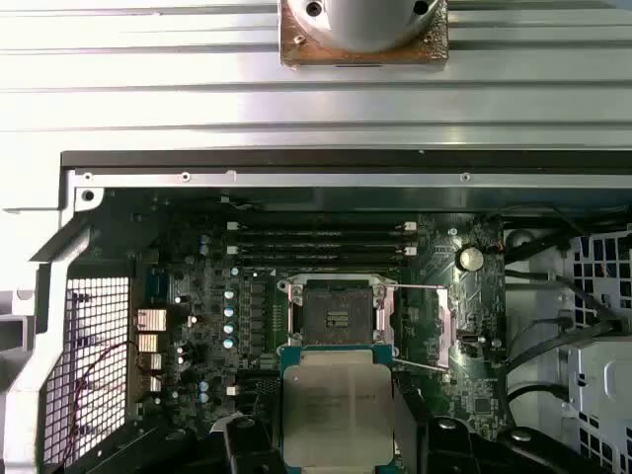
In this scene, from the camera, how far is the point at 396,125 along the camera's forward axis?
0.367 metres

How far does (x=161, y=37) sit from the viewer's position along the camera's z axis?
376 millimetres

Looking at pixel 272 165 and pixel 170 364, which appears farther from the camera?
pixel 170 364

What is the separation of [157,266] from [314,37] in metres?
0.250

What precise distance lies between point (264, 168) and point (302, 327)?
0.583ft

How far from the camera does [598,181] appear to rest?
188 mm

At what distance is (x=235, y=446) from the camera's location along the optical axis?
91 mm

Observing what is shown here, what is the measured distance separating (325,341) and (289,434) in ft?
0.590

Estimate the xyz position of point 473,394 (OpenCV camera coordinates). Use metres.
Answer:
(0.135, 0.129, 0.328)

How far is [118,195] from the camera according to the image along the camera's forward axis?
229 millimetres

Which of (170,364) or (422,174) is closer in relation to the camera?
(422,174)

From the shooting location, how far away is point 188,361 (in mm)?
332

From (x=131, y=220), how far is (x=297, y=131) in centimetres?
17.8

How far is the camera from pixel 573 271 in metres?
0.339

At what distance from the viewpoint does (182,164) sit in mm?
194

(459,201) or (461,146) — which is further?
(461,146)

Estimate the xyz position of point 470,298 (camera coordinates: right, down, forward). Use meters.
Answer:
(0.134, 0.049, 0.333)

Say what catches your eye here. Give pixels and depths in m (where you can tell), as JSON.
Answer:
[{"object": "cpu cover", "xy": [420, 316], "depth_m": 0.333}, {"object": "thin wire locking lever", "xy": [424, 366]}]
